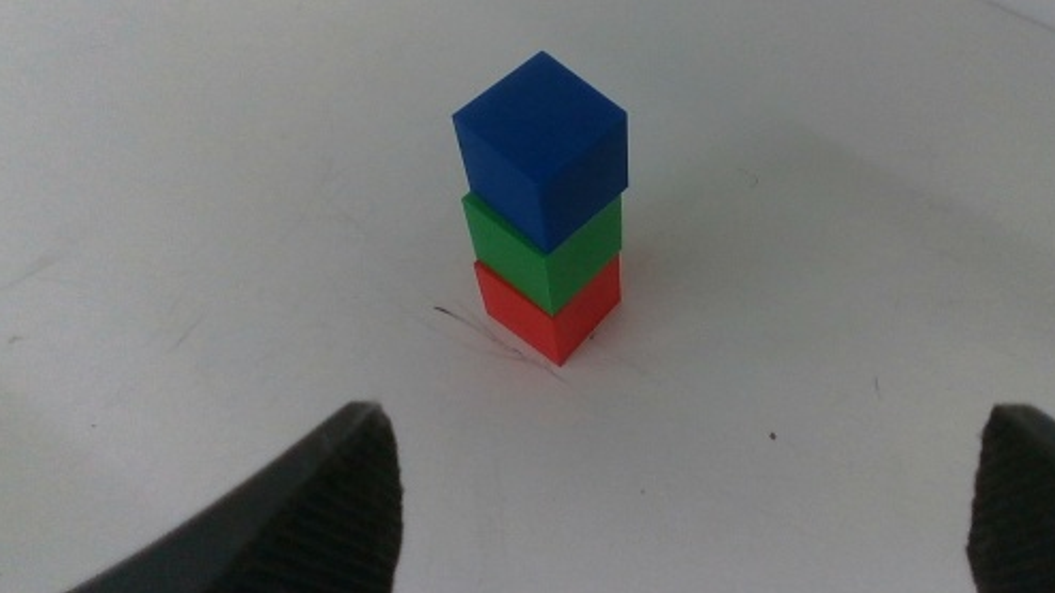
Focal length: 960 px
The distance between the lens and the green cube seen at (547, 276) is 42cm.
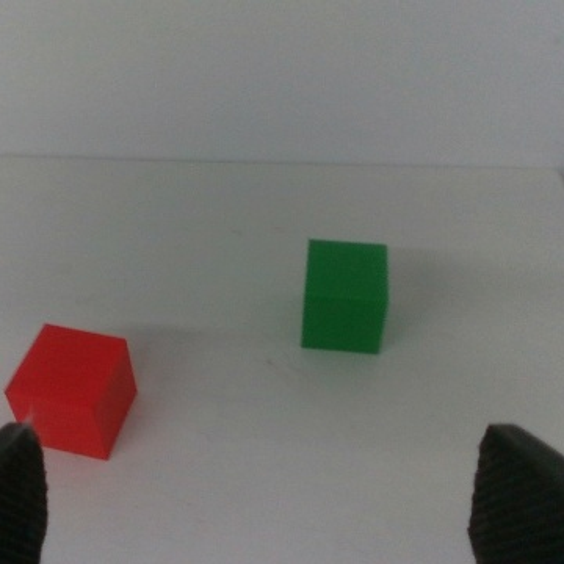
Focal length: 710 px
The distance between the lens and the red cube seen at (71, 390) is 38cm.
